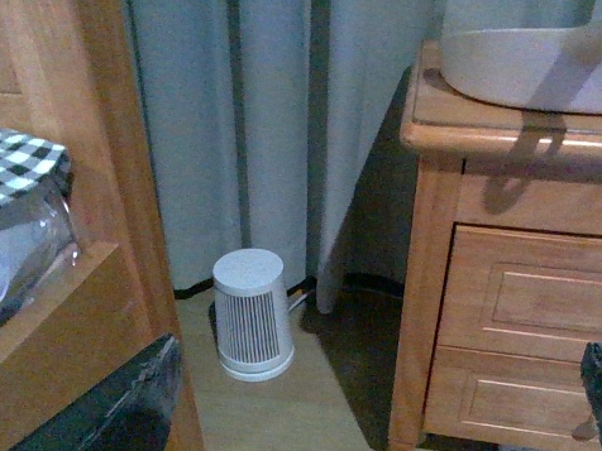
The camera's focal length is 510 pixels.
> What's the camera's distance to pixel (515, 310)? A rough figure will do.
The depth is 47 cm.
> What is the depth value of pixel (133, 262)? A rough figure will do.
It's about 46 cm away.
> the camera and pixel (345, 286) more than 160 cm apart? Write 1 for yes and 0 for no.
0
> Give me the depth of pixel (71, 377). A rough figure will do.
That's 38 cm.
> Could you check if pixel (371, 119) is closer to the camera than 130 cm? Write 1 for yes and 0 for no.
1
